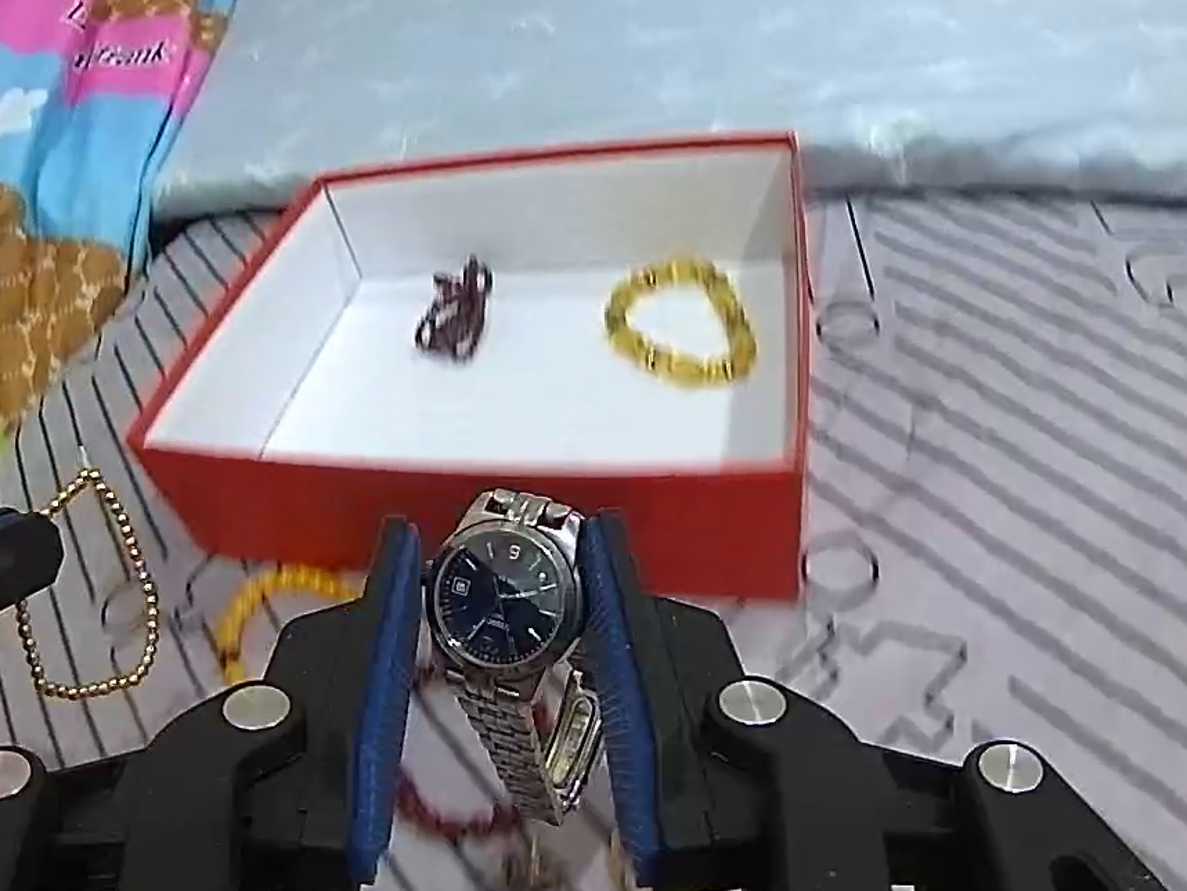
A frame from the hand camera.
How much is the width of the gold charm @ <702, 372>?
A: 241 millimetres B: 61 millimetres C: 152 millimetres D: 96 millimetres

B

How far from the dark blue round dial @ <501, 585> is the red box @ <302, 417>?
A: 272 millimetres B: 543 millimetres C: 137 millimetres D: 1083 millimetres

A

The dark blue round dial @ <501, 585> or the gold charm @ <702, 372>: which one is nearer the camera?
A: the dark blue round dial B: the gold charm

A

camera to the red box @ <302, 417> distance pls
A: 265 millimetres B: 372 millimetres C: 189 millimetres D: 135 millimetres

B

